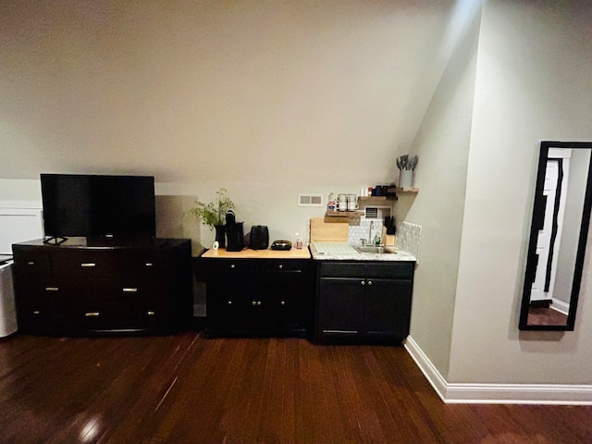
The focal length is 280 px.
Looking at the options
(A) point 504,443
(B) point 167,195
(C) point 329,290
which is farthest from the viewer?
(B) point 167,195

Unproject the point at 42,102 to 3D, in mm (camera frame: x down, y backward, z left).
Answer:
(-1021, -2355, 2164)

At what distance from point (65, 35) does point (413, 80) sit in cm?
255

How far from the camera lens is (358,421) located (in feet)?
5.69

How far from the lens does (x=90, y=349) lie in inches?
96.7

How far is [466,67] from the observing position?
180cm

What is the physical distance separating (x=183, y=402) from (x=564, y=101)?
3.12m

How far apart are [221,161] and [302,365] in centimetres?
205

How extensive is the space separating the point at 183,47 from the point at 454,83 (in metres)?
1.94

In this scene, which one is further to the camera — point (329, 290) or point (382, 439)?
point (329, 290)

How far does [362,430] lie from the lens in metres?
1.67

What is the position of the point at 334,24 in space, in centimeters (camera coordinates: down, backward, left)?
(-132, -185, -26)

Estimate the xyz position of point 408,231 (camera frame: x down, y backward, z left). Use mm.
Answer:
(94, -2662, -1082)

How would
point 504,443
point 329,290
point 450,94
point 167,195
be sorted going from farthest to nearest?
point 167,195
point 329,290
point 450,94
point 504,443

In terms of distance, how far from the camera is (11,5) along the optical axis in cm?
179

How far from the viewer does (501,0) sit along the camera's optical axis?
5.38 ft

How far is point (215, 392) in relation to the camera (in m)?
1.96

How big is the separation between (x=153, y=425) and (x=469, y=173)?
8.24 ft

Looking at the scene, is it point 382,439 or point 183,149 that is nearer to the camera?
point 382,439

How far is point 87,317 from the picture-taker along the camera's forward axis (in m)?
2.61

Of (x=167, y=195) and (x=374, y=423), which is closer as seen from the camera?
(x=374, y=423)

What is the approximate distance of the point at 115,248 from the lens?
2531 millimetres

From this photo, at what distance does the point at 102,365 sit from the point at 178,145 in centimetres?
199
